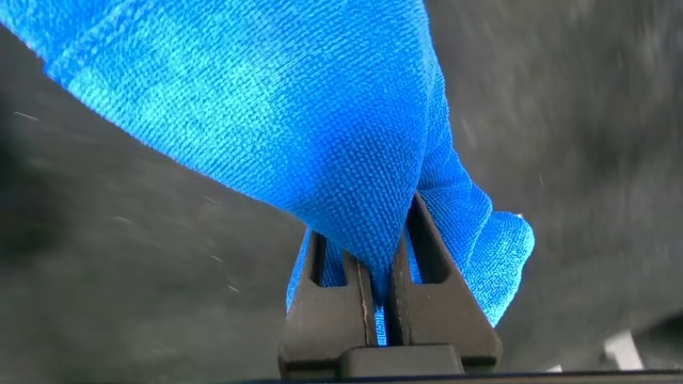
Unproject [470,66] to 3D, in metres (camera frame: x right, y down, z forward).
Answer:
(0.101, -0.093, 0.256)

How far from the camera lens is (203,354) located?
0.251 meters

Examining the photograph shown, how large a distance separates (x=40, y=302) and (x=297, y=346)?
23.0 cm

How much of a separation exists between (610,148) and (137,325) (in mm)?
420

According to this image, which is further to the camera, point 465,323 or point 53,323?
point 53,323

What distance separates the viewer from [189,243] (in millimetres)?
229

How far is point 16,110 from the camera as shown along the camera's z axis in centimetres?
18.6

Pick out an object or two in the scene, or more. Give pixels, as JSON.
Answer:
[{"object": "blue cloth", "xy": [299, 117]}]

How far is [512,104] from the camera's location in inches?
10.82

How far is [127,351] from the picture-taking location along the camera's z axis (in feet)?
0.769

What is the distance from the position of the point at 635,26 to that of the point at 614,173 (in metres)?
0.129

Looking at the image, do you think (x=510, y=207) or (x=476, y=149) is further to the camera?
(x=510, y=207)

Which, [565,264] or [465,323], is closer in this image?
[465,323]

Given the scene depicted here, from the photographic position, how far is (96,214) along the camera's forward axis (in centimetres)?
20.9

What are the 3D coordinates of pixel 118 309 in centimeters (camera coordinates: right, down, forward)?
(-14.3, 7.9, 22.6)

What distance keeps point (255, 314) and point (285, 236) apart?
64 mm

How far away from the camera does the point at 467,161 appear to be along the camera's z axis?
277mm

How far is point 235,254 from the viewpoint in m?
0.240
